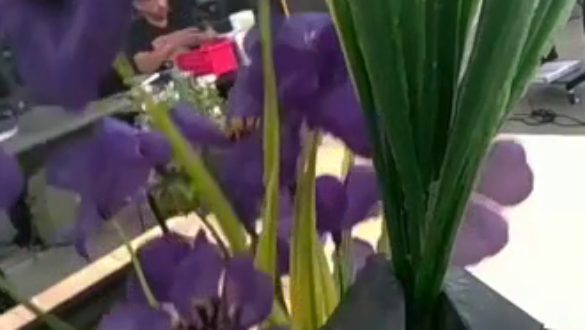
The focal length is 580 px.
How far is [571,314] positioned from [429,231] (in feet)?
0.559

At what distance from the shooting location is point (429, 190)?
88mm

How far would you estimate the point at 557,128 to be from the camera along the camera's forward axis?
9.524ft

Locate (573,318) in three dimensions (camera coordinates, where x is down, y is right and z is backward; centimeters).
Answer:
(6.2, 11.4, -21.9)

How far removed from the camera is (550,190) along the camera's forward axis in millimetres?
321

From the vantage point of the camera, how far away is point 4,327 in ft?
2.323

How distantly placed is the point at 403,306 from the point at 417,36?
40 millimetres

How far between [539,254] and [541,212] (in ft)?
0.142

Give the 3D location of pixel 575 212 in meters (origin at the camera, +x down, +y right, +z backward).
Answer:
(0.025, 0.152, -0.292)

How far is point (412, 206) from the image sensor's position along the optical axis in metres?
0.088

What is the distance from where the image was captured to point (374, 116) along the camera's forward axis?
3.45 inches

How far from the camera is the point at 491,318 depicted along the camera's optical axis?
0.245 feet

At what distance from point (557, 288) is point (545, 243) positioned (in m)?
0.038

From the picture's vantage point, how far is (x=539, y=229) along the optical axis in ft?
0.941
